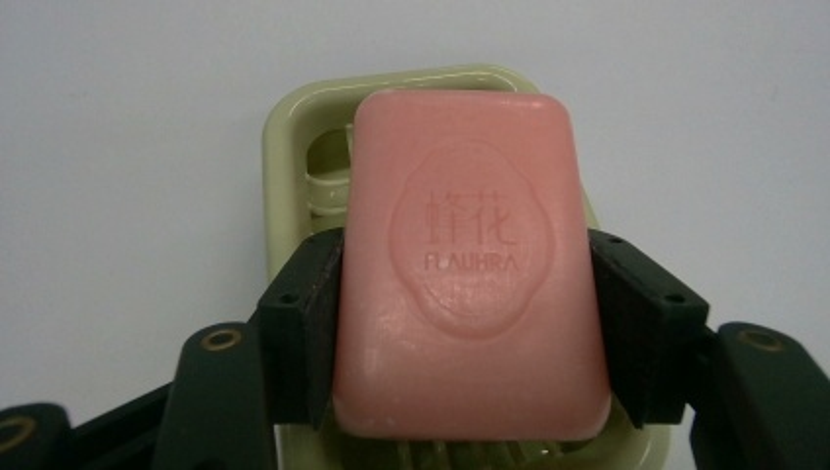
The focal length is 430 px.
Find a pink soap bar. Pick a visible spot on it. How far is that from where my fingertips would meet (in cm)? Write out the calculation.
Where the fingertips would meet: at (453, 259), depth ~ 11.2 cm
Pink soap bar: at (470, 359), depth ~ 6.7 cm
Forward = object depth - fingertip depth = 6.7 - 11.2 = -4.5 cm
Right of the fingertips ~ -0.2 cm
Down from the fingertips ~ 1.3 cm
Total distance = sqrt(forward**2 + right**2 + down**2) = sqrt((-4.5)**2 + (-0.2)**2 + 1.3**2) = 4.7 cm
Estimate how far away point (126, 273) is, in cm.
13.2
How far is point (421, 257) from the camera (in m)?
0.071
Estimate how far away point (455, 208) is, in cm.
7.3
